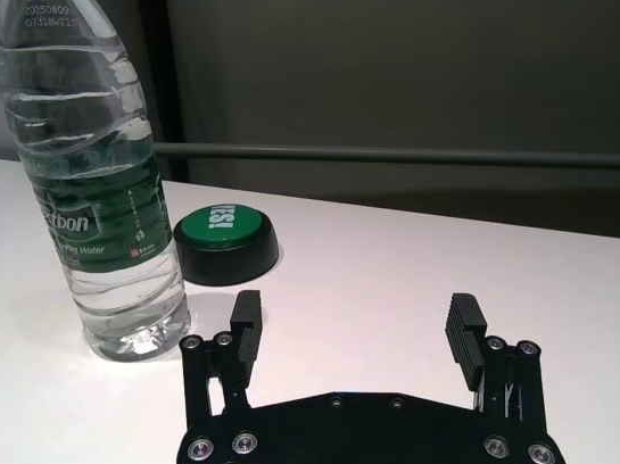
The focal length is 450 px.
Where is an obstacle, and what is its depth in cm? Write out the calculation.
Location: (97, 176)
Edge pixels: (28, 177), (153, 149)
Size in the image = sqrt((153 - 28)^2 + (177 - 149)^2) = 128 px
Actual size ≈ 5.7 cm
Distance from the camera = focal length * actual size / size in the image = 450 * 5.7 / 128 = 20.0 cm
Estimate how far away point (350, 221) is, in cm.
42.0
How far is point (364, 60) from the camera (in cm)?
79.9
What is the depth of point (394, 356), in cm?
27.0
